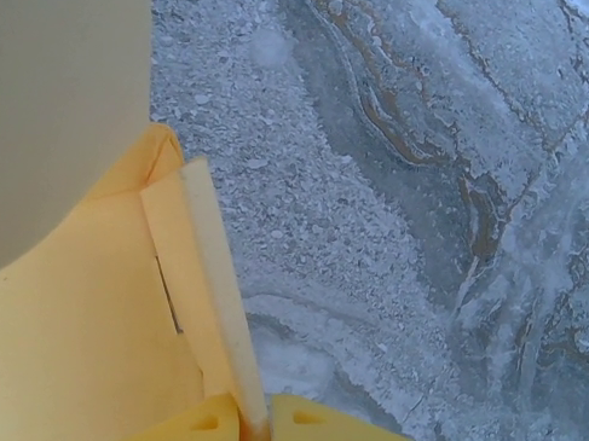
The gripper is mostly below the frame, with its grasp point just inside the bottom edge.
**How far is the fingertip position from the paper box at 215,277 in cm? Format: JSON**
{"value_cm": 3.6}

